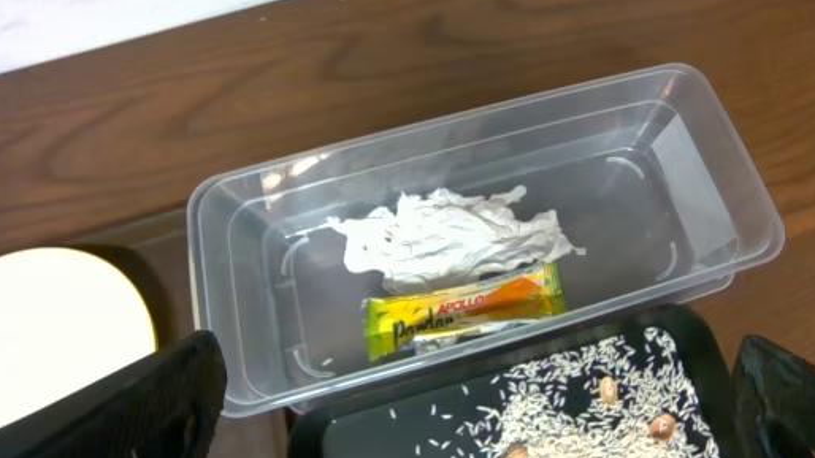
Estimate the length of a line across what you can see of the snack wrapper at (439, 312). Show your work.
Actual span ≈ 13.4 cm
Opposite edges: (365, 331), (560, 283)
Span in the image = √((560 - 365)² + (331 - 283)²) = 201 px
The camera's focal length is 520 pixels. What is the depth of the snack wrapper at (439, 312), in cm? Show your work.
Depth = focal length × actual span / span in the image = 520 × 13.4 / 201 = 34.7 cm
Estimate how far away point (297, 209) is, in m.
0.348
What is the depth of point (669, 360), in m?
0.350
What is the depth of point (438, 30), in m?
0.461
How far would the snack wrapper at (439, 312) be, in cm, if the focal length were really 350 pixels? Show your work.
Depth = focal length × actual span / span in the image = 350 × 13.4 / 201 = 23.3 cm
